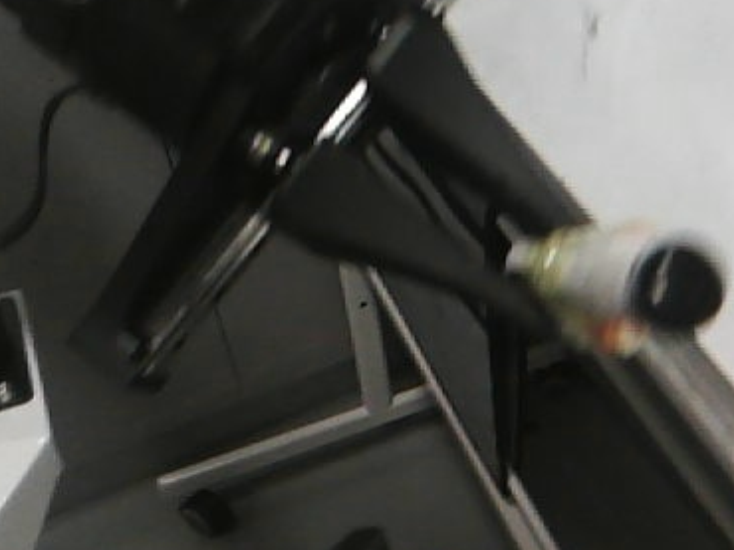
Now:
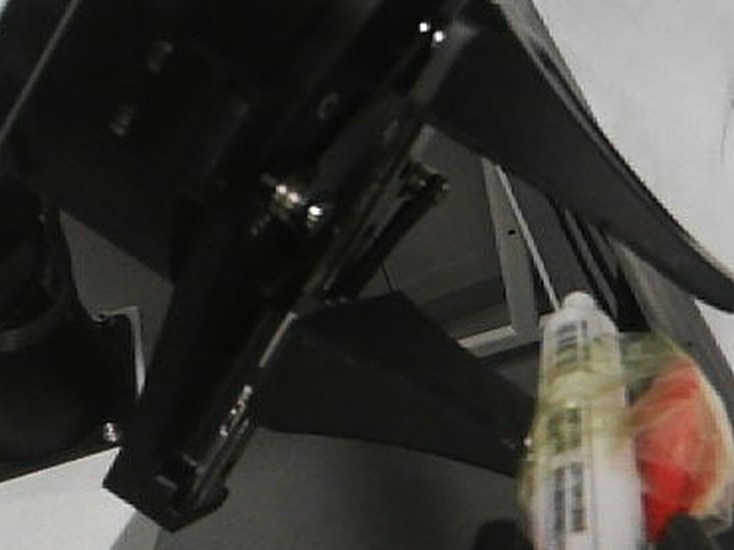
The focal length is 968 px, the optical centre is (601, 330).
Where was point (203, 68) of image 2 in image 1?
moved
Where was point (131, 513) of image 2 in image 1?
[26, 454]
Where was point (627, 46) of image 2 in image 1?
[492, 7]
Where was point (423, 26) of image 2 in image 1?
moved
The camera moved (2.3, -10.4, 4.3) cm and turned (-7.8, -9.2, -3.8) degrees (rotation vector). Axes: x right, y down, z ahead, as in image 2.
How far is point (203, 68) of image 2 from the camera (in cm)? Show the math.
Same point in image 1: it moved, so can't triangulate
Depth ≈ 16.6 cm
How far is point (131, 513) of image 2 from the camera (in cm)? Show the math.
Same point in image 1: (26, 454)
Lens distortion: small
Without the rotation = (26, 454) rotated by (7.8, 9.2, 3.8) degrees = (220, 287)
Shift in y = 287 - 513 = -226 px
Pixels from centre = 287 - 330 = -43 px
Depth = (focal length · move down - pixels from centre · move ahead) / shift = (968 · (-10.4) - (-43) · 4.3) / (-226) = (-10067.2 - (-184.9)) / (-226) = -9882.3 / (-226) = 43.7 cm
